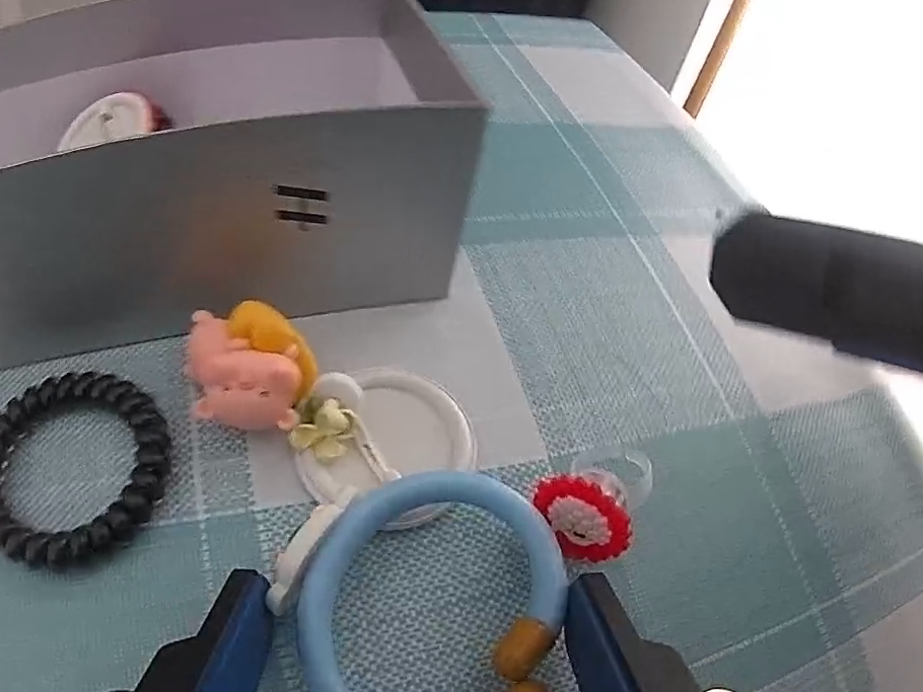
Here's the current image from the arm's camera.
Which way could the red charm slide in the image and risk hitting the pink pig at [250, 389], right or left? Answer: Left
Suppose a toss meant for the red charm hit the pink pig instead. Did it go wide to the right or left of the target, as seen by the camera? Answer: Left
